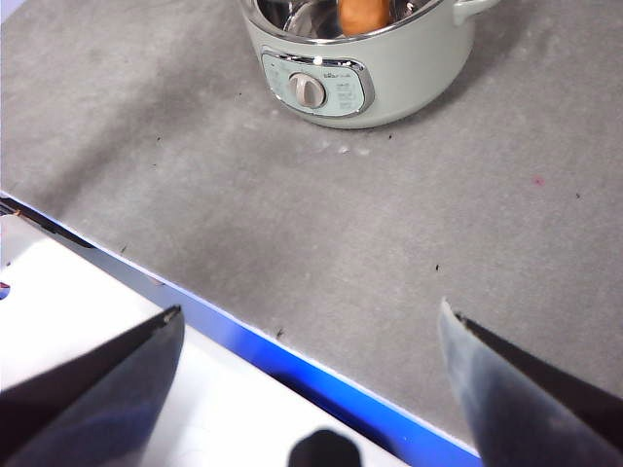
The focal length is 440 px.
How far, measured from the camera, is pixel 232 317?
0.434 metres

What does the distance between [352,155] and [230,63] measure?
9.65 inches

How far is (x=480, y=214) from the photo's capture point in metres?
0.426

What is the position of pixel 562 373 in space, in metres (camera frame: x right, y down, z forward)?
(0.052, 0.030, 0.095)

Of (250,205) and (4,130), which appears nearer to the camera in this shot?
(250,205)

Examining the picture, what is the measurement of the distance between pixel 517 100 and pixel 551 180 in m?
0.105

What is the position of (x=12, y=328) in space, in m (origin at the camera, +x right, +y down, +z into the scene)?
(-0.337, 0.106, 0.483)

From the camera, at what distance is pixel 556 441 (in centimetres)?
8.2

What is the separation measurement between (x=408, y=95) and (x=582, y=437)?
1.356 ft

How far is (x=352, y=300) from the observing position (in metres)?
0.415

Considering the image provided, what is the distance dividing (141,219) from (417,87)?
341 millimetres

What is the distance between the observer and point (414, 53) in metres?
0.406

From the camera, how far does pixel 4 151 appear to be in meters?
0.624

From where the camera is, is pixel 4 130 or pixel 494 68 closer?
pixel 494 68

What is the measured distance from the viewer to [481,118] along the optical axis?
0.476 m

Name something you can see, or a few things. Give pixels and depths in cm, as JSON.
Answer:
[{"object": "pot", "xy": [389, 78], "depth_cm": 42.0}, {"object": "orange-brown potato", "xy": [364, 15], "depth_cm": 46.8}]

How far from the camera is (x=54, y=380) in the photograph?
0.084 meters

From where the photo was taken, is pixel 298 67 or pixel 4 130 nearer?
pixel 298 67
